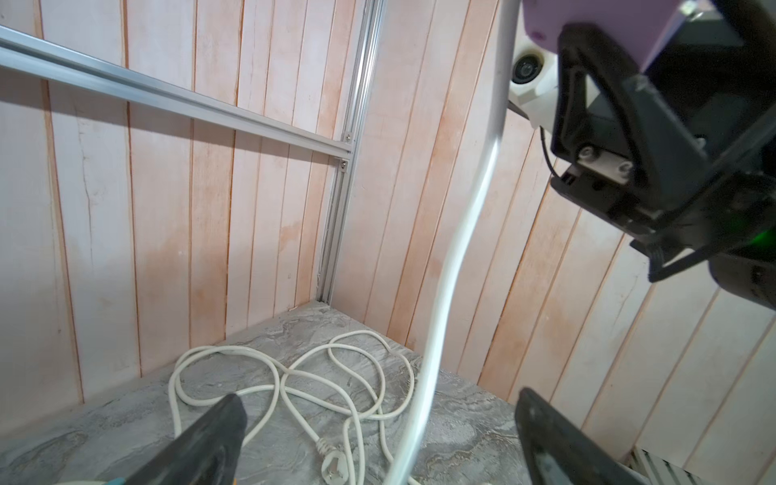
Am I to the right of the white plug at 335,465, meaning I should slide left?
yes
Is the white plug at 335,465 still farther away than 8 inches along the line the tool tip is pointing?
no
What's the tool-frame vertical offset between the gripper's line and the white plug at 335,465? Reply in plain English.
Just 10.9 inches down.
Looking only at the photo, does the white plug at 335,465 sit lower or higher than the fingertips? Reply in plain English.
In the photo, the white plug at 335,465 appears lower than the fingertips.
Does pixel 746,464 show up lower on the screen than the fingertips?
Yes.
